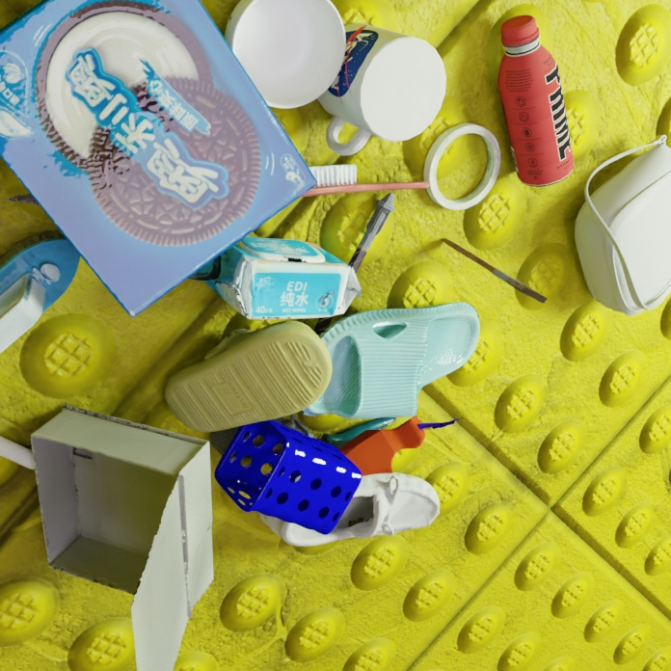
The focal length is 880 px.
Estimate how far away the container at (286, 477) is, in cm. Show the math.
Opposite edges: (211, 440), (352, 500)
Physical size ~ 15.7 cm
Apparent size = sqrt((352 - 211)**2 + (500 - 440)**2) = 153 px
Depth = focal length * physical size / apparent size = 880 * 15.7 / 153 = 90.3 cm
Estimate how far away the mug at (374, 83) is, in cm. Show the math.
Opposite edges: (351, 26), (351, 155)
Physical size ~ 11.9 cm
Apparent size = 155 - 26 = 129 px
Depth = focal length * physical size / apparent size = 880 * 11.9 / 129 = 81.2 cm
